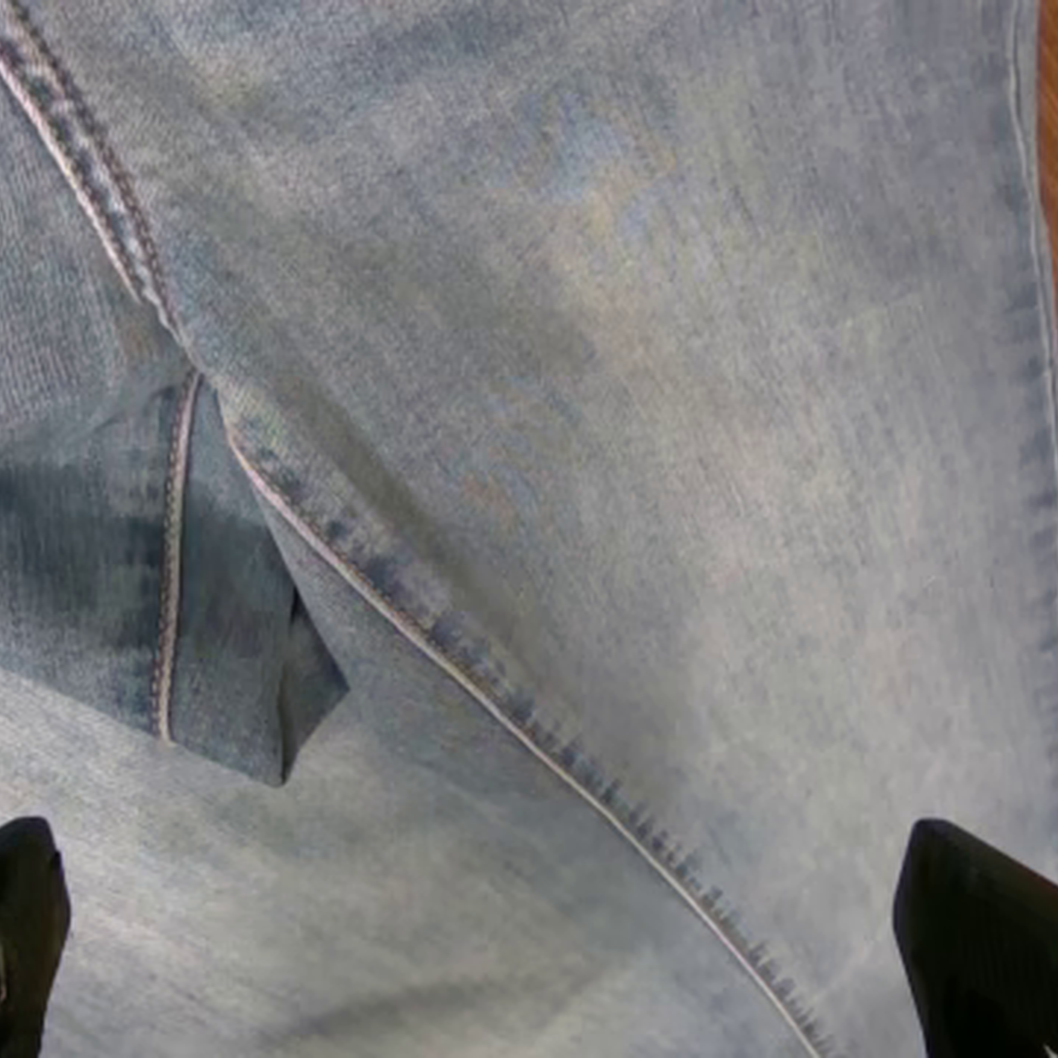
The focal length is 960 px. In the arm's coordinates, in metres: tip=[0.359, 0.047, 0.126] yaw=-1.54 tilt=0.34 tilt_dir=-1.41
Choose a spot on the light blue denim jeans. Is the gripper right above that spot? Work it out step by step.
Light blue denim jeans: pixel (365, 386)
Where the gripper would land: (281, 448)
Gap right in the picture ≈ 0.020 m
Gap up in the picture ≈ 0.012 m
Picture right, in the arm's axes = (cos(yaw), sin(yaw)) = (cos(-1.54), sin(-1.54)) = (0.031, -1.000)
Picture up, in the arm's axes = (-sin(yaw), cos(yaw)) = (1.000, 0.031)
Move = gap right × picture right + gap up × picture up = 0.020 × (0.031, -1.000) + 0.012 × (1.000, 0.031) = (0.013, -0.020) m
New position = tip + move = (0.359, 0.047) + (0.013, -0.020) = (0.372, 0.027) m
Distance to move = √(0.013² + (-0.020)²) = 0.024 m
Lined up (within 0.02 m)? 0.024 ≥ 0.02, so no
